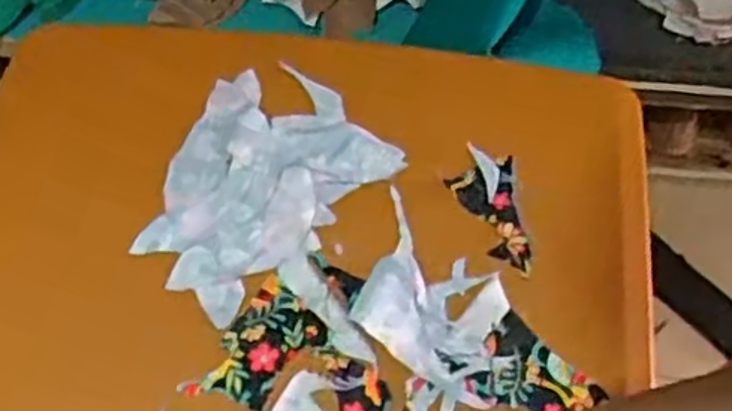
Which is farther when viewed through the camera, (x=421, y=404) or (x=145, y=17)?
(x=145, y=17)

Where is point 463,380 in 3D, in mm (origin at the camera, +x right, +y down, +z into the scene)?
(59, 106, 548)

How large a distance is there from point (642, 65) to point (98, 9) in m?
0.486

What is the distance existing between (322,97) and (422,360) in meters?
0.206

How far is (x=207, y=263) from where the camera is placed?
23.52 inches

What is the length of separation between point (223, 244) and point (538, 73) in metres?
0.257

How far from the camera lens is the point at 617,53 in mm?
762

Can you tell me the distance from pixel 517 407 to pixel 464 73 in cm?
24.9

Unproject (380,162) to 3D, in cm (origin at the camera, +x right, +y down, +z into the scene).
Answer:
(1.0, -3.0, 61.7)

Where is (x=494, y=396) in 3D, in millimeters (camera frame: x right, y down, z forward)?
(77, 115, 543)

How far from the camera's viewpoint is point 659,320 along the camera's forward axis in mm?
1209

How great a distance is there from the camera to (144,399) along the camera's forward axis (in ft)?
2.304

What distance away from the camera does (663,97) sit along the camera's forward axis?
77.3cm

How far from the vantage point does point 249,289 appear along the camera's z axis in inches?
23.17

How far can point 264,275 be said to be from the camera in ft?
1.935

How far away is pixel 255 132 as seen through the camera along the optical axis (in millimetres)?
629

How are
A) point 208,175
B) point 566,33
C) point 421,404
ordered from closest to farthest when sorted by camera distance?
point 421,404, point 208,175, point 566,33

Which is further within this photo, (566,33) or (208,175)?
(566,33)

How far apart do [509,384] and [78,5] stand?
20.86 inches

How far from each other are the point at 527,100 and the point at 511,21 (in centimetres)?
11.5

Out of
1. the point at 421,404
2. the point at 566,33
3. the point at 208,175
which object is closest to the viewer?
the point at 421,404

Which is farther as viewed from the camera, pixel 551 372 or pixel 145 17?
pixel 145 17

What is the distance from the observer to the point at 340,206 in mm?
608
